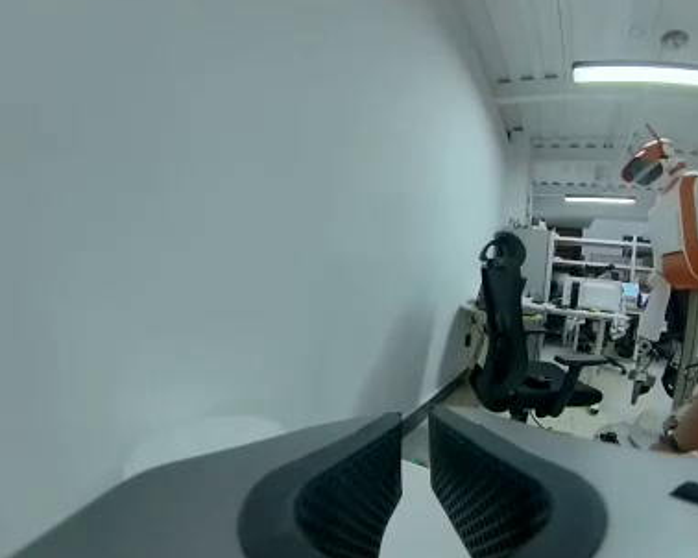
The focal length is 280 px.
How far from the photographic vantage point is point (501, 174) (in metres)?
2.501

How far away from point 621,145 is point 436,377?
363.6cm

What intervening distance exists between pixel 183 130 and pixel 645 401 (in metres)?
3.017

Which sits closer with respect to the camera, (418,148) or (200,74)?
(200,74)

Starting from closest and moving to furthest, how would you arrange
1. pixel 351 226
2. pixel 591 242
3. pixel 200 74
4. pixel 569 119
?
1. pixel 200 74
2. pixel 351 226
3. pixel 569 119
4. pixel 591 242

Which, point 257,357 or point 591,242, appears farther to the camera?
point 591,242

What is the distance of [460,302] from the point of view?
1.845 m

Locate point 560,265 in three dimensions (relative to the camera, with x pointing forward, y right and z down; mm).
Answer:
(3144, 2883, -192)

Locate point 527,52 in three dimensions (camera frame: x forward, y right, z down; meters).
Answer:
(1.603, 1.359, -1.905)

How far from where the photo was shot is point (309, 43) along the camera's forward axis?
70.1 centimetres

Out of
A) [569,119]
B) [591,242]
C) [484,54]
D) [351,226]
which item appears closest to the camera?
[351,226]

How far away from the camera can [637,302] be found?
98.55 inches

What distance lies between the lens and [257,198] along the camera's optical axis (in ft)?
2.260

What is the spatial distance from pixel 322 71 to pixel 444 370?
1756 mm

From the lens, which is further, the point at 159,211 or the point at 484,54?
the point at 484,54

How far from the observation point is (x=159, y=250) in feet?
1.748

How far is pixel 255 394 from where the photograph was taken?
2.396 feet

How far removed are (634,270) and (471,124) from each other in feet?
11.241

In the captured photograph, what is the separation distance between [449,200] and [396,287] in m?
0.727

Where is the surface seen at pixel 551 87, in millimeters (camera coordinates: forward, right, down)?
(1781, 1723, -1764)

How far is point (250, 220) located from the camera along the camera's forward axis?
682 mm

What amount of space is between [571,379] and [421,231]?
946 millimetres

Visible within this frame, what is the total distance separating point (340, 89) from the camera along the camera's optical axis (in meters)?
0.825
